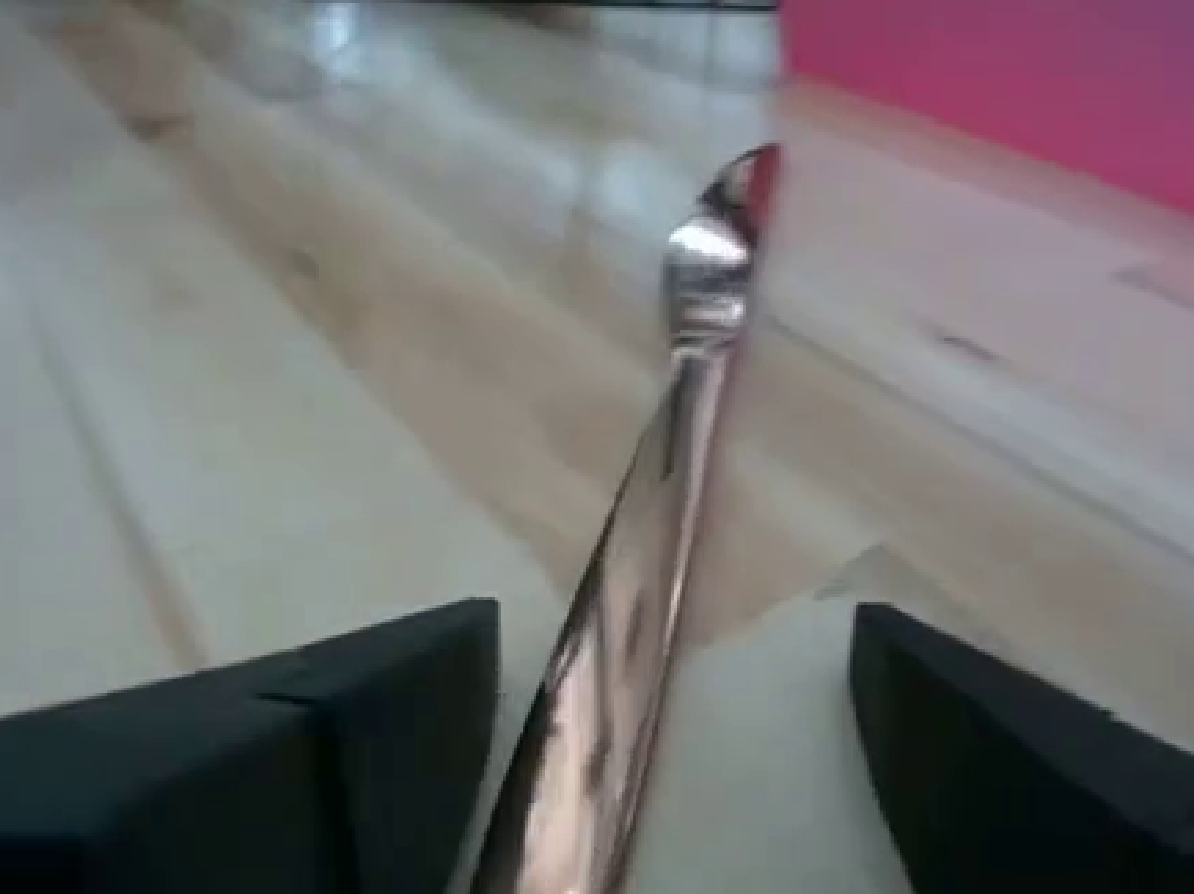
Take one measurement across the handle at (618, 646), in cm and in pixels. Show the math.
Actual size ≈ 1.1 cm
Edge pixels: (562, 633), (669, 659)
Size in the image = √((669 − 562)² + (659 − 633)²) = 110 px
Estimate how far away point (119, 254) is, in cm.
15.1
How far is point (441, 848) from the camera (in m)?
0.069
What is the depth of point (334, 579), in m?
0.097
